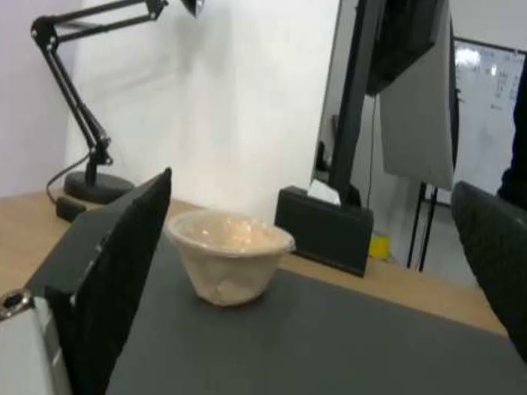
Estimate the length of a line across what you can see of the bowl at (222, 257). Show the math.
True size ≈ 14.3 cm
Endpoints: (168, 237), (273, 276)
Size in the image = sqrt((273 - 168)^2 + (276 - 237)^2) = 112 px
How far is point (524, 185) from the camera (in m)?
1.292
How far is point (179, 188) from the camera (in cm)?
97.9
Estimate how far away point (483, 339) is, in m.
0.602
